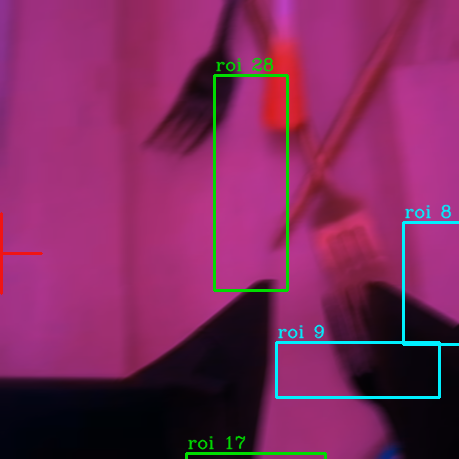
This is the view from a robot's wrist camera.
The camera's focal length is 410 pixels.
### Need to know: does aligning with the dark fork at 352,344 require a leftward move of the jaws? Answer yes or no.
No

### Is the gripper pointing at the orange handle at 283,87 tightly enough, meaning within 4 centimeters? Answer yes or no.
No

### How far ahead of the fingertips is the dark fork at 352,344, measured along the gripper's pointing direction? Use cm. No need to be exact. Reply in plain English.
The fingertips would come level with the dark fork at 352,344 after a forward move of 6 centimeters.

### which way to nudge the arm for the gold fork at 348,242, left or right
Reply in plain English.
Relative to the end effector, the gold fork at 348,242 falls on the right.

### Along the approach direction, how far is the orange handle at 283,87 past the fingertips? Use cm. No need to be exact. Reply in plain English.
In the gripper's forward direction, the gap from the tips to the orange handle at 283,87 measures 11 centimeters.

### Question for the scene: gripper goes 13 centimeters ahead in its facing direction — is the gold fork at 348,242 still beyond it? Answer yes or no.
No

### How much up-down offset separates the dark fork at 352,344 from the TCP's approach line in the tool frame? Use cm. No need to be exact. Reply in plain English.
The gripper's vertical error to the dark fork at 352,344, expressed in its own frame, is 5 centimeters down.

